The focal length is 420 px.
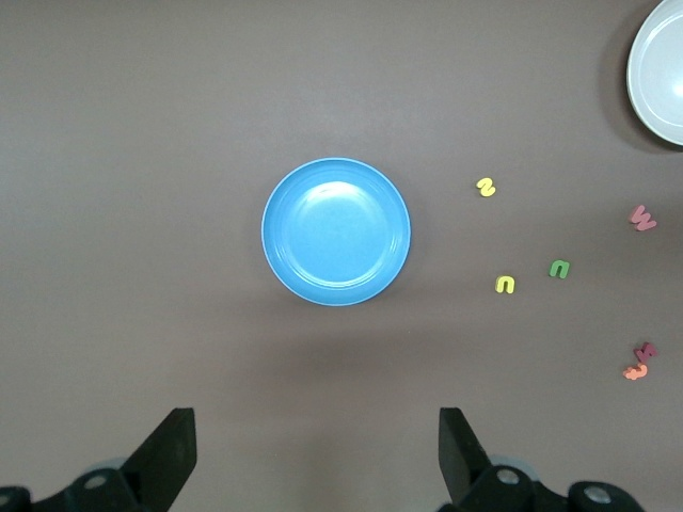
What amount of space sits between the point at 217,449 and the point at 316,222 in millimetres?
381

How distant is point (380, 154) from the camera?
0.555 m

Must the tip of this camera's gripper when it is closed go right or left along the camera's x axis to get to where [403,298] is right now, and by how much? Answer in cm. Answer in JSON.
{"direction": "right", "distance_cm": 9.4}

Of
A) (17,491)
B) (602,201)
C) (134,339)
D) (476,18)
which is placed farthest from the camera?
(134,339)

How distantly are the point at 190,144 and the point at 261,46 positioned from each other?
0.524 feet

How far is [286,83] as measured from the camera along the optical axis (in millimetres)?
542

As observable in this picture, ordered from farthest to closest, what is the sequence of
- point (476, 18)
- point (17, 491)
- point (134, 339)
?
point (134, 339) → point (476, 18) → point (17, 491)

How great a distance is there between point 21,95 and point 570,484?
3.167ft

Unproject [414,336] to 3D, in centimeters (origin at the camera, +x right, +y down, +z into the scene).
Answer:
(10.0, 10.9, 59.4)

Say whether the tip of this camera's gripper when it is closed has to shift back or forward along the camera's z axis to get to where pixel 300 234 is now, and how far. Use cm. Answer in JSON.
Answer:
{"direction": "forward", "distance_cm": 40.2}

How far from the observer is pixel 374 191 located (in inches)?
21.79

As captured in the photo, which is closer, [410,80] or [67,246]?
[410,80]

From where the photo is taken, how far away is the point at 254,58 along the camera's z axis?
1.764 ft

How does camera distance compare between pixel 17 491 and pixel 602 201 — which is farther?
pixel 602 201

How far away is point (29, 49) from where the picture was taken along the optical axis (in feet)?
1.774

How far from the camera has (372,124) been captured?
1.800 feet

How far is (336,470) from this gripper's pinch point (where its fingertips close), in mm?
534

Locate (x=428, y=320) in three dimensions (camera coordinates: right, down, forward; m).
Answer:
(0.119, 0.086, 0.590)

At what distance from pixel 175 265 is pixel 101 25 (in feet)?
1.072

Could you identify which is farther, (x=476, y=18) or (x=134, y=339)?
(x=134, y=339)

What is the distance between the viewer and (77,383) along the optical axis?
61.5 centimetres

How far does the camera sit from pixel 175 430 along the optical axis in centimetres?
13.3

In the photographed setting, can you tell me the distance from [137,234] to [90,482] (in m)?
0.535

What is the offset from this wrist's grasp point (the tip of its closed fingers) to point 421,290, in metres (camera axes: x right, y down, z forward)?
(0.118, -0.020, 0.419)

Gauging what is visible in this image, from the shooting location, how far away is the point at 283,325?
59.5cm

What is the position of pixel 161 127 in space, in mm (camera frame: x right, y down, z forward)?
(-247, -179, 554)

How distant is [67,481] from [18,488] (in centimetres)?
71.0
